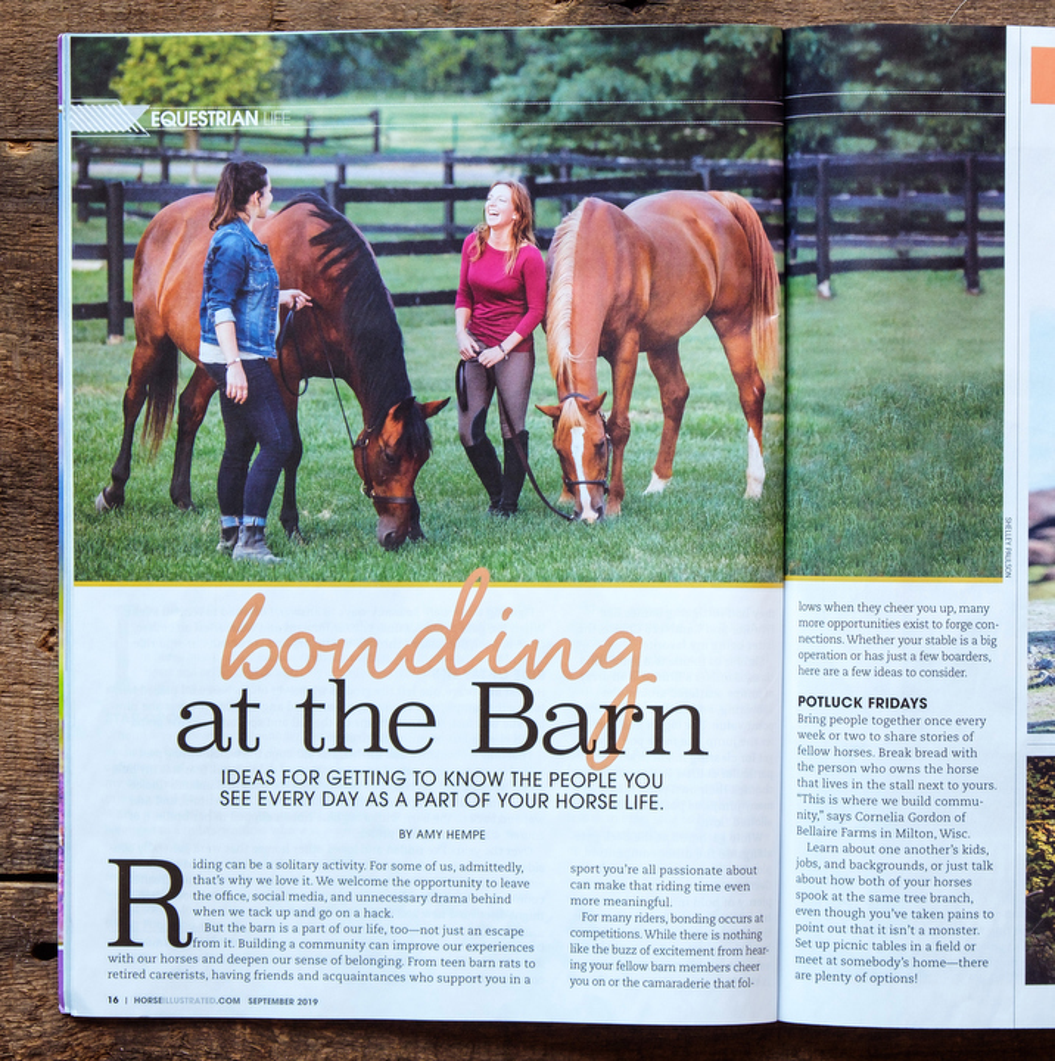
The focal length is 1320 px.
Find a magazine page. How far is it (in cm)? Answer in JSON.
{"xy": [898, 535], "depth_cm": 35.2}
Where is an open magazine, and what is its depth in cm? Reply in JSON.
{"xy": [628, 638], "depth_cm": 35.5}
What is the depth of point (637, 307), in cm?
36.1
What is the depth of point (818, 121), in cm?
34.9
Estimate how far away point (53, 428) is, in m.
0.36
